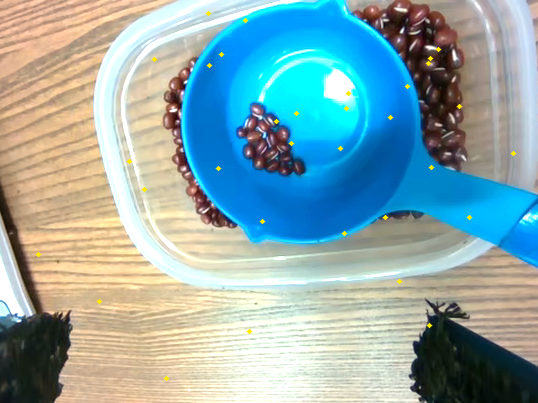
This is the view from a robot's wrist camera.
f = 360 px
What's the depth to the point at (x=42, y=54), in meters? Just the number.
0.220

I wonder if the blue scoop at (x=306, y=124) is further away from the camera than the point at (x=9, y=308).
nope

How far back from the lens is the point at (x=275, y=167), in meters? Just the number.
0.178

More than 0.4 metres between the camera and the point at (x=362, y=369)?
nope

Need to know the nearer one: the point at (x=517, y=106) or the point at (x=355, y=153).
point at (x=517, y=106)

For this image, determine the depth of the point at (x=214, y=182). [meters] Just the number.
0.155

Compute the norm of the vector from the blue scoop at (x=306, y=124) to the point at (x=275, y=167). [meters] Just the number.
0.025

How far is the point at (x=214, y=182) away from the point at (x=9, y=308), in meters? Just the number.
0.216

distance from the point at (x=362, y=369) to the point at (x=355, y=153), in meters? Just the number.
0.152

